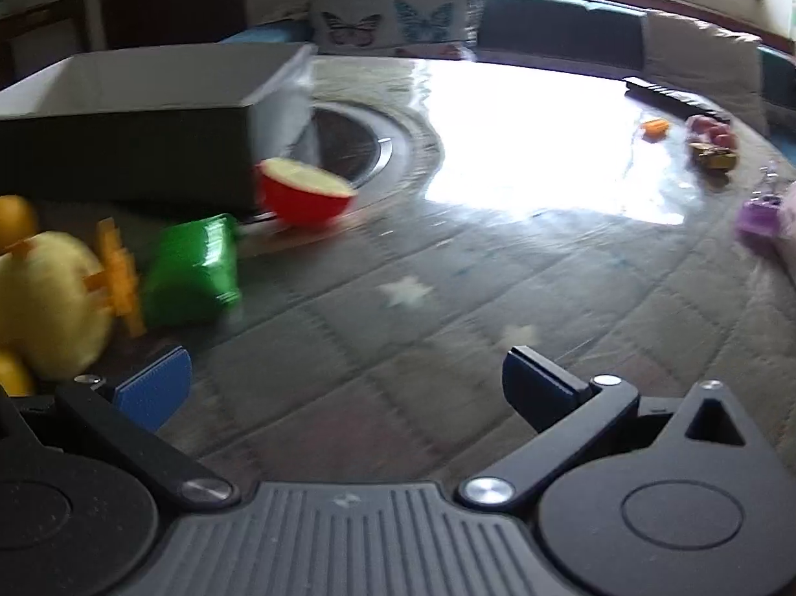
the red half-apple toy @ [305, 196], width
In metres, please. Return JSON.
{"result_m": 0.050}
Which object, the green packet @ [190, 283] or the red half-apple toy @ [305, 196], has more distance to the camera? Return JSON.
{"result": "red half-apple toy"}
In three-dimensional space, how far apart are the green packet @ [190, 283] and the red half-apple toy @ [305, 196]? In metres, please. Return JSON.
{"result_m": 0.090}
